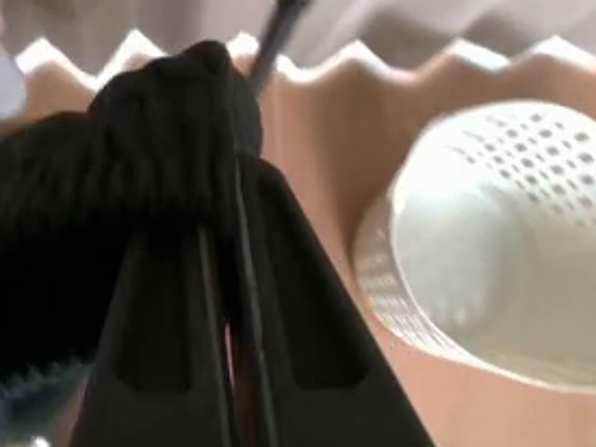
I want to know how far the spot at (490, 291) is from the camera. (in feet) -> 4.4 feet
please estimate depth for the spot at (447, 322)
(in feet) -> 4.3 feet
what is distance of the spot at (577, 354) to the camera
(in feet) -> 3.8 feet
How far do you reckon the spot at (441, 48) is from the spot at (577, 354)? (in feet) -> 1.7 feet
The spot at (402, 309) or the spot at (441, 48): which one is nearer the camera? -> the spot at (402, 309)
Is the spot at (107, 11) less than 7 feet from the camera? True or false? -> true
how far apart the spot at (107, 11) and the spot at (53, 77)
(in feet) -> 0.8 feet
